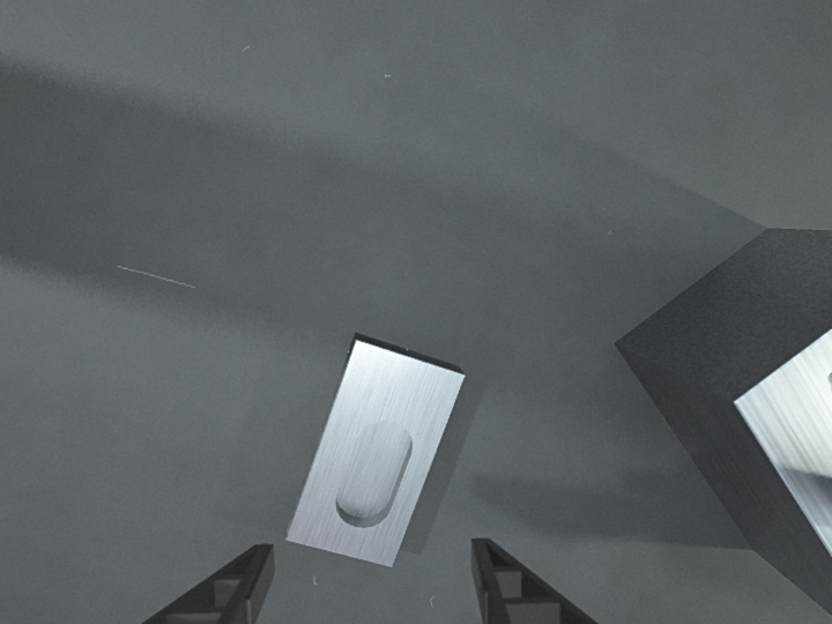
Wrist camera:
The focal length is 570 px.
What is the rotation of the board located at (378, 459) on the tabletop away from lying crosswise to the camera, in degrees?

70

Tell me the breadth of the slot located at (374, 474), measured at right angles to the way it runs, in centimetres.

2.3

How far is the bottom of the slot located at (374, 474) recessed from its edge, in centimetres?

0.8

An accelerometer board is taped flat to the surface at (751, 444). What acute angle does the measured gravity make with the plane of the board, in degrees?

0

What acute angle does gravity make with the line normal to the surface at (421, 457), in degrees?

0

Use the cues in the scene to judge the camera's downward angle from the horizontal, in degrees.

78

